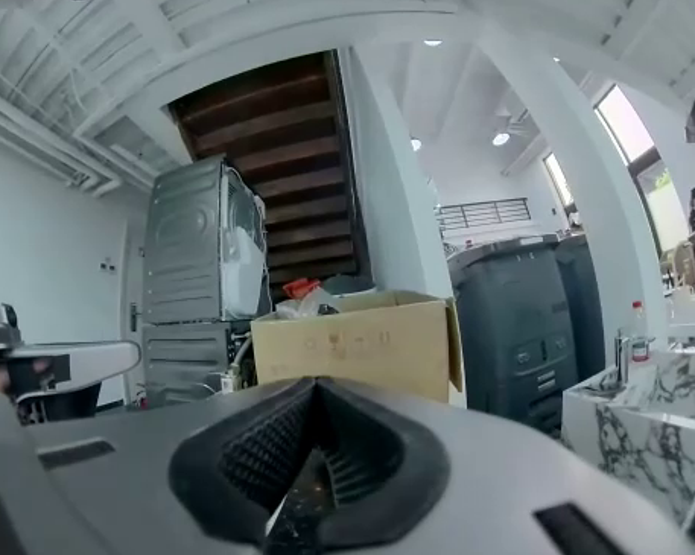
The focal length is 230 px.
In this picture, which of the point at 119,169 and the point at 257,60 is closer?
the point at 257,60

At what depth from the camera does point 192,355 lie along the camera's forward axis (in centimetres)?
85.1

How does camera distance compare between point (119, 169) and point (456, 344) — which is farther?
point (119, 169)

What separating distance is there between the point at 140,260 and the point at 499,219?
22.780 ft

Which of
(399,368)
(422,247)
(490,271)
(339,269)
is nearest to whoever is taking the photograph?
(399,368)

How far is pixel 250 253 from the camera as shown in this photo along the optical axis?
1112mm

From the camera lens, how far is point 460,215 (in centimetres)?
518.4

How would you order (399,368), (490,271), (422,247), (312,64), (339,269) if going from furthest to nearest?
(339,269) > (312,64) > (490,271) > (422,247) > (399,368)

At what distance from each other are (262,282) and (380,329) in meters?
0.880

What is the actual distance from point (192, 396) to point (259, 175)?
5.756 ft

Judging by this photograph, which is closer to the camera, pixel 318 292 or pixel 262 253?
pixel 318 292

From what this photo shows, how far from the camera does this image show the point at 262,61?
102.1 cm

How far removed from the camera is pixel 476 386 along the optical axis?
38.55 inches

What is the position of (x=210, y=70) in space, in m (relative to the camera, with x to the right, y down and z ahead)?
(-0.827, -1.311, 0.962)

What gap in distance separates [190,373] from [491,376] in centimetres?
131.3

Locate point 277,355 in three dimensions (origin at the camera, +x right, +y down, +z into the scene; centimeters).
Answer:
(-17.9, 20.6, 57.2)

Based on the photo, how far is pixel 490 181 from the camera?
4.875 metres

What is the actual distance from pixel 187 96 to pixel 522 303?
8.554 ft

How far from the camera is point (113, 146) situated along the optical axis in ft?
3.731

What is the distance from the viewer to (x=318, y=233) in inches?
91.73

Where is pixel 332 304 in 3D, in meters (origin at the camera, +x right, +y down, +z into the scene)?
(-0.058, 0.107, 0.887)

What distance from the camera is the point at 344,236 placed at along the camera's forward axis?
238.3 centimetres

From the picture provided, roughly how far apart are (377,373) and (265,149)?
1.910 metres
